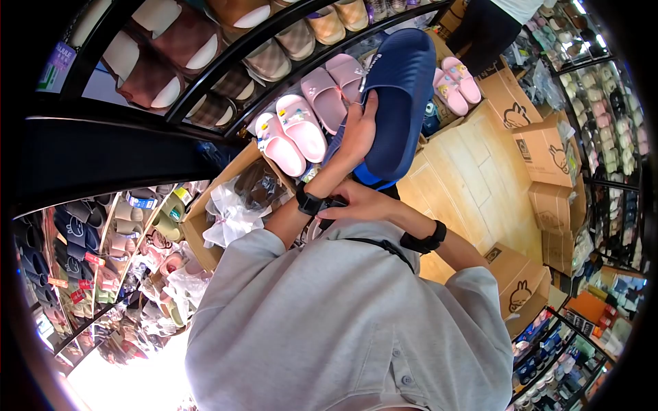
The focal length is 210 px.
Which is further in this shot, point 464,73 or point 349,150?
point 464,73

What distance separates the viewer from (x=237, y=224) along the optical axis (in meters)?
0.77

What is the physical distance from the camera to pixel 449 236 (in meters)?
0.36

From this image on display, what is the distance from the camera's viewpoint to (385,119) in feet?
1.09

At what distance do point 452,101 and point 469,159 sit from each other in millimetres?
1070

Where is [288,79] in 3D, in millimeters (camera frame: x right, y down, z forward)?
(-147, -400, 561)

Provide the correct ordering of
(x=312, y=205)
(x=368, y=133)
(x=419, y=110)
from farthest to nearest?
(x=312, y=205) > (x=368, y=133) > (x=419, y=110)

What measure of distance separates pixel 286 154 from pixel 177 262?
3.220ft

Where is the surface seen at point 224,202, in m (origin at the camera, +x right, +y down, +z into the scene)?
(-0.451, -0.019, 0.768)

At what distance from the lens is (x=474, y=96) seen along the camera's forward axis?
0.70 metres

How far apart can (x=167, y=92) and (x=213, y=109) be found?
0.21 meters

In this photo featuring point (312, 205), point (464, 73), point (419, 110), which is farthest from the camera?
point (464, 73)

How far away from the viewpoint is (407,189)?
1543mm

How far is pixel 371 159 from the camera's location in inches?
14.23

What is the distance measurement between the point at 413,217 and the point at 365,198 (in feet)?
0.32

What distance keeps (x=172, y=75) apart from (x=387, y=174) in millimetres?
455

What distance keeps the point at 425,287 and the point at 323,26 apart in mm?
714

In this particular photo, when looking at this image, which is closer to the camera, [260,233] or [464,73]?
[260,233]

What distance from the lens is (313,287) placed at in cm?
27.2

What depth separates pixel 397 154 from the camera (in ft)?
1.07

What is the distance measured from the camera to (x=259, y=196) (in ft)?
2.53

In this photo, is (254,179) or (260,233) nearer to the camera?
(260,233)

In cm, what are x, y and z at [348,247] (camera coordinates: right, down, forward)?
(2.2, 7.1, 36.1)
